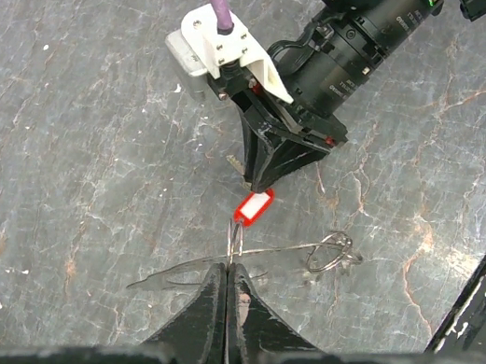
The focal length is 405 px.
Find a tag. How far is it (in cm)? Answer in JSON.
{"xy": [253, 205], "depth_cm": 38.9}
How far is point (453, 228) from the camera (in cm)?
35.5
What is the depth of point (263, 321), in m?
0.091
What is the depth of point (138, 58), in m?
0.475
